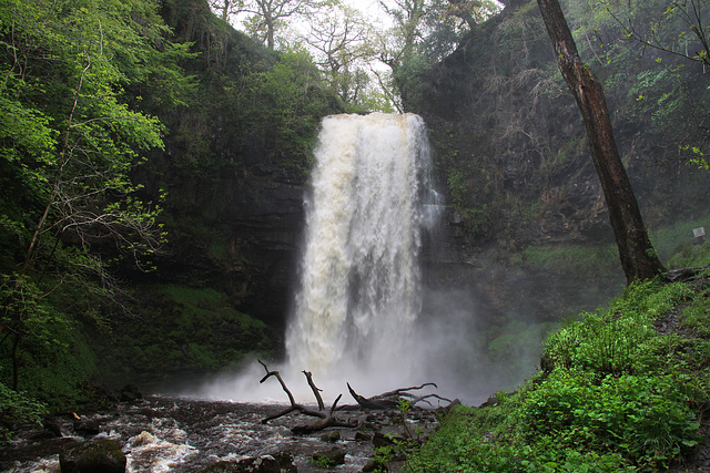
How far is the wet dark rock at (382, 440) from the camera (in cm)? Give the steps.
Endpoints: (372, 442), (393, 442)
Physical size ≈ 31.9 cm
Size in the image = 393 - 372 = 21 px
Focal length ≈ 410 px
Depth = focal length * physical size / size in the image = 410 * 31.9 / 21 = 622.8 cm
